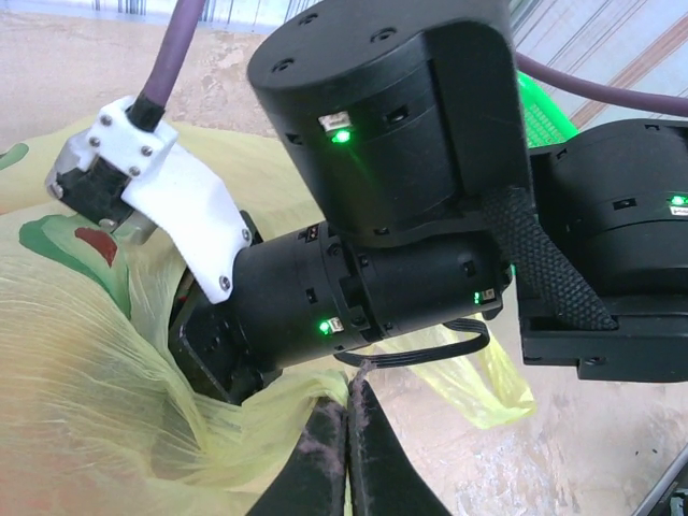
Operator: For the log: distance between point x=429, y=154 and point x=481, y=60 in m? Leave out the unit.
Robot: 0.03
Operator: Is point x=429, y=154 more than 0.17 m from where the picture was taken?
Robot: No
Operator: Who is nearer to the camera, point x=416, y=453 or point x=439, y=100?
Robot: point x=439, y=100
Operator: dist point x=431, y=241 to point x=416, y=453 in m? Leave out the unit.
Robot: 0.28
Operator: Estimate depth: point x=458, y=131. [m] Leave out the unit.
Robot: 0.11
